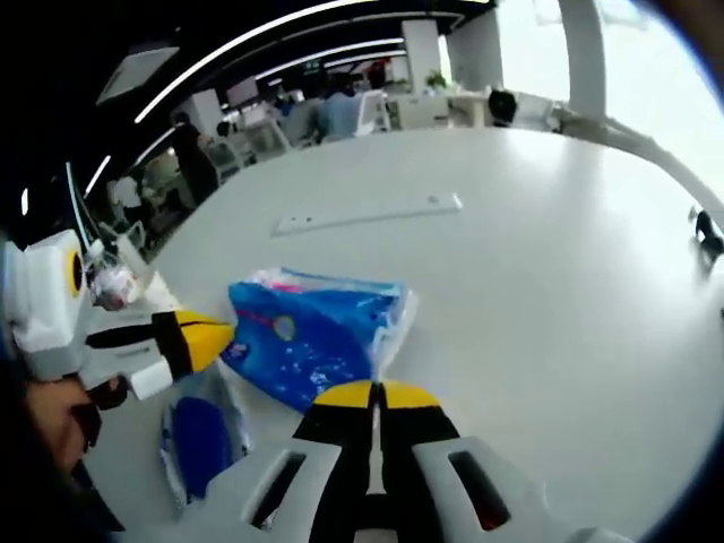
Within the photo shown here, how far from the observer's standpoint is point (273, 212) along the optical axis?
433 millimetres

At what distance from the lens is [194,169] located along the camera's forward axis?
2.193 m

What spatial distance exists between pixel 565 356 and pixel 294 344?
0.726 feet

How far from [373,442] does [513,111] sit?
91.14 inches

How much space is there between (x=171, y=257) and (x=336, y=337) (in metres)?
0.550

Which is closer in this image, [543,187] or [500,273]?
[500,273]

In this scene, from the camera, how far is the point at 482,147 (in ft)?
1.694

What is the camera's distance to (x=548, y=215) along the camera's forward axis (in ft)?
0.932

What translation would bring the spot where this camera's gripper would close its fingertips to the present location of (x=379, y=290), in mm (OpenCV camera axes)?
(-7, -45, 34)

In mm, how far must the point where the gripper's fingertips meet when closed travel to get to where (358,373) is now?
21

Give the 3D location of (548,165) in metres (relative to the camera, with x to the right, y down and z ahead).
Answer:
(0.413, -0.260, 0.411)

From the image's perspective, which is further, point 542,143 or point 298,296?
point 542,143

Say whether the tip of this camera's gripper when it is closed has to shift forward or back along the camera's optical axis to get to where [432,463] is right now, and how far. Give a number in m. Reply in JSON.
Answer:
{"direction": "back", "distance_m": 0.078}

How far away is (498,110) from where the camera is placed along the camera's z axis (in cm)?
154.9

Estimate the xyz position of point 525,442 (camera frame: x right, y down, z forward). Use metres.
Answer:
(0.110, 0.121, 0.114)

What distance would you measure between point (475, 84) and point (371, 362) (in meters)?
5.597

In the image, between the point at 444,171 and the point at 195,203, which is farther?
the point at 195,203

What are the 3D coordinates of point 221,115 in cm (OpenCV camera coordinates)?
(-331.8, -347.9, 354.3)

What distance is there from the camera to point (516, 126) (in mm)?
1525

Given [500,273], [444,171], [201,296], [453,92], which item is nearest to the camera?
[500,273]

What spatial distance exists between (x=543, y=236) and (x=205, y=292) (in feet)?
1.595

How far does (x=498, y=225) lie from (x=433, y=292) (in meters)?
0.146

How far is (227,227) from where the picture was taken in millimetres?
436

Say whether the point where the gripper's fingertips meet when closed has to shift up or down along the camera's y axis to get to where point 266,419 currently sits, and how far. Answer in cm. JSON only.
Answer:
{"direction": "down", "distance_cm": 6.7}

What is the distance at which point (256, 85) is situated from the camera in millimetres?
2028

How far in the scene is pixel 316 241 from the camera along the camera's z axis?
32.7 centimetres

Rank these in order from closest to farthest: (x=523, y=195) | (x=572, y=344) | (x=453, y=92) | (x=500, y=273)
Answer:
(x=572, y=344) < (x=500, y=273) < (x=523, y=195) < (x=453, y=92)
